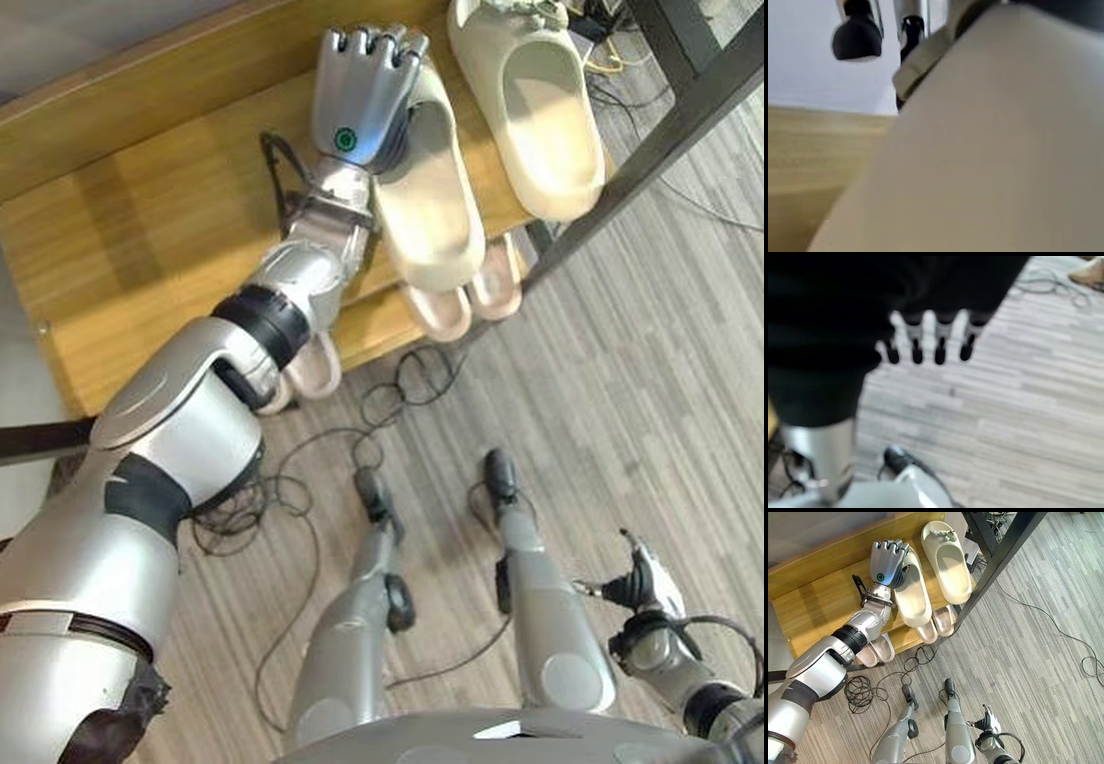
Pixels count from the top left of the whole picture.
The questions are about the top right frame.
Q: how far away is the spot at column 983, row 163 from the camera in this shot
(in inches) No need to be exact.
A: Its depth is about 2 in.
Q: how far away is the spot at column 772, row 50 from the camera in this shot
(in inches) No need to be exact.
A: Its depth is about 6 in.
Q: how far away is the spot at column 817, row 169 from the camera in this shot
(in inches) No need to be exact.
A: Its depth is about 6 in.
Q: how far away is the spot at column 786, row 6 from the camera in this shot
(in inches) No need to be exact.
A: Its depth is about 6 in.
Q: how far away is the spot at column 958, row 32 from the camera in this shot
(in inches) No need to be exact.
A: Its depth is about 3 in.
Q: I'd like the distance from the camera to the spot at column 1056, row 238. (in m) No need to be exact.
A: Maybe 0.04 m.
